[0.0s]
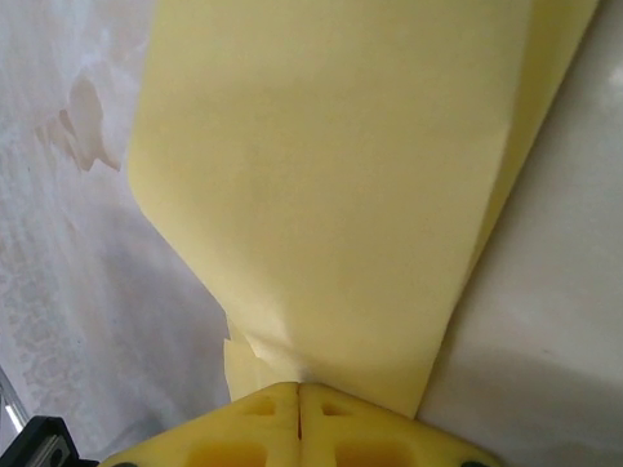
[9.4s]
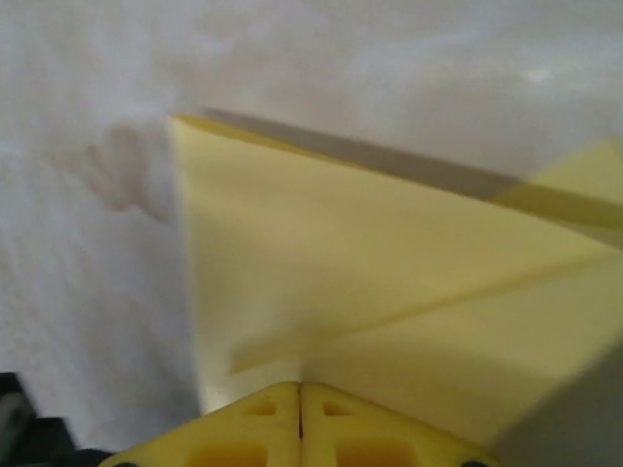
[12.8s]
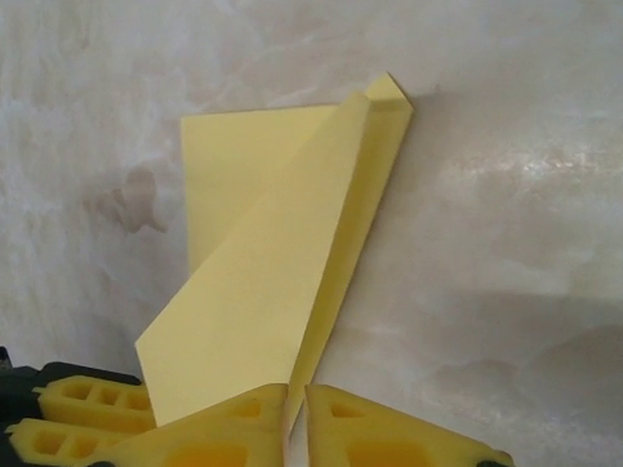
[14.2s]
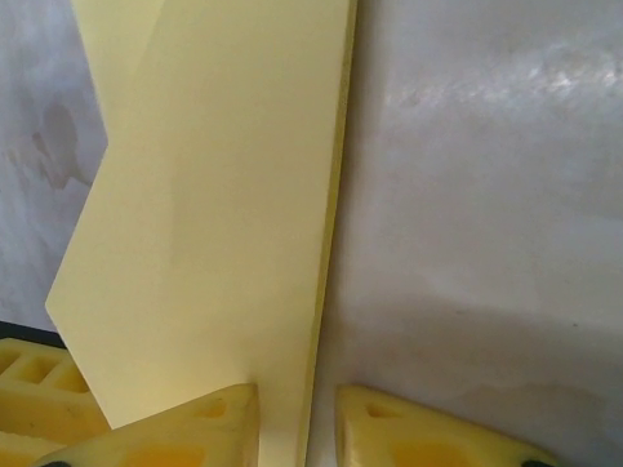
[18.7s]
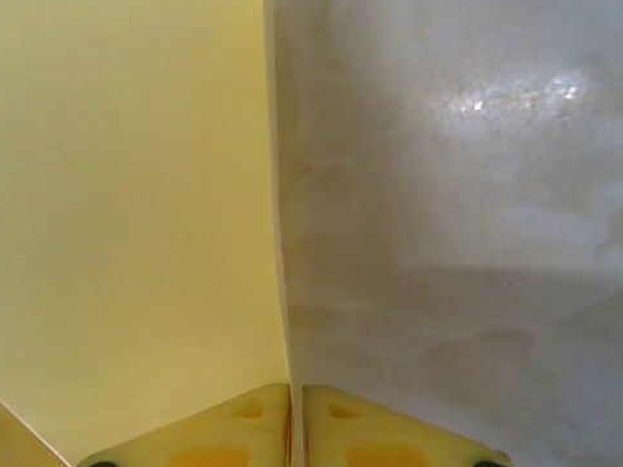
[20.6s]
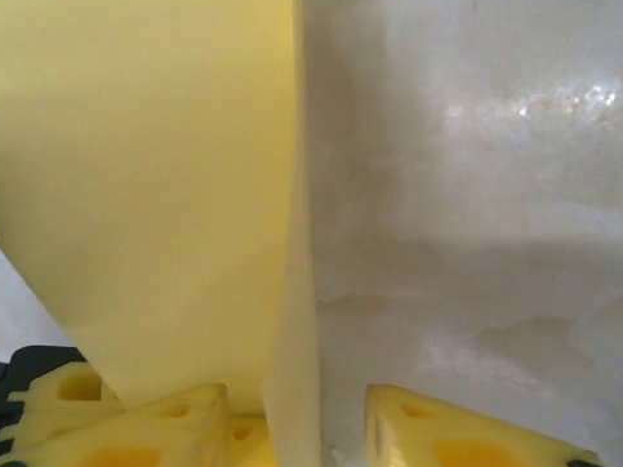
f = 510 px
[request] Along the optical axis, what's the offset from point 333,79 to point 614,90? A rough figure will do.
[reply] -1 inch.
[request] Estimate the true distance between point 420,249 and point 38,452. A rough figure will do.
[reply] 3 inches.
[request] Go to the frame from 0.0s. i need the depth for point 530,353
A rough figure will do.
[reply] 2 inches.
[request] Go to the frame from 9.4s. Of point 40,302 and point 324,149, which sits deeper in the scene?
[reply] Point 40,302.
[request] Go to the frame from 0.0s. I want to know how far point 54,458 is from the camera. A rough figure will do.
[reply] 7 inches.
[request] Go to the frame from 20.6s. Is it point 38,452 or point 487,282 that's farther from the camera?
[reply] Point 487,282.
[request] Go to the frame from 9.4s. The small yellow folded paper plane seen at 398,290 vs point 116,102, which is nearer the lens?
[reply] The small yellow folded paper plane seen at 398,290.
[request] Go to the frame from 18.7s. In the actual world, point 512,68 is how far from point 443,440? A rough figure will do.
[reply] 2 inches.
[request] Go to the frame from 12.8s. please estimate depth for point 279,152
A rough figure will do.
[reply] 6 inches.
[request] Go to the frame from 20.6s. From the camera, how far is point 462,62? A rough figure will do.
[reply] 4 inches.
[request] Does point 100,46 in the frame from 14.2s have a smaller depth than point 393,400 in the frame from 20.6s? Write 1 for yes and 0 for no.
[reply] 0
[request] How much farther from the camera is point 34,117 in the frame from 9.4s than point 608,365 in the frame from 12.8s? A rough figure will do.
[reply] 4 inches.
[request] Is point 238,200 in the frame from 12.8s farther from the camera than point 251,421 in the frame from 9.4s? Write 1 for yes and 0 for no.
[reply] 1
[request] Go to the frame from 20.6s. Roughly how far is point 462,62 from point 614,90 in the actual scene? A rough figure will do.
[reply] 1 inch.
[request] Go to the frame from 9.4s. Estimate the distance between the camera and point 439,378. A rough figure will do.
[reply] 3 inches.
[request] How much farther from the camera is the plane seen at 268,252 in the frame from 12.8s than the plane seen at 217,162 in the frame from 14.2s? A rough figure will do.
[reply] 2 inches.
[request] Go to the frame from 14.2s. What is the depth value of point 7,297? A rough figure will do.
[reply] 11 inches.
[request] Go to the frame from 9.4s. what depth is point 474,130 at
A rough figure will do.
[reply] 3 inches.
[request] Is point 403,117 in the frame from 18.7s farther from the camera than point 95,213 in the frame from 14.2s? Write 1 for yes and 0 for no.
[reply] 0
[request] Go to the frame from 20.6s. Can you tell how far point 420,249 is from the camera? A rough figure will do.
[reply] 4 inches.
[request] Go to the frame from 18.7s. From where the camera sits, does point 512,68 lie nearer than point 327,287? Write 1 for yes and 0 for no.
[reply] 1
